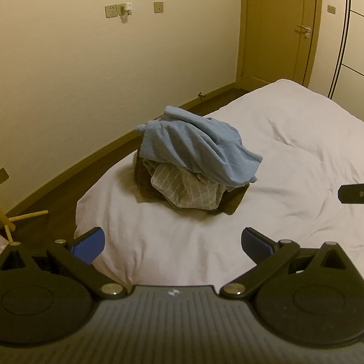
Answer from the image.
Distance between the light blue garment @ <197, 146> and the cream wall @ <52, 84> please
It's about 106.2 centimetres.
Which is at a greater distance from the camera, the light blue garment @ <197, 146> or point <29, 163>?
I think point <29, 163>.
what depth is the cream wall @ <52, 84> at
Depth: 97.0 centimetres.
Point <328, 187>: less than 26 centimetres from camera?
no
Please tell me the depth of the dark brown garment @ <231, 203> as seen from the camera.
51.0 centimetres or so.
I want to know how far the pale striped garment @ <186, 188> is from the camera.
It's 52.2 centimetres away.
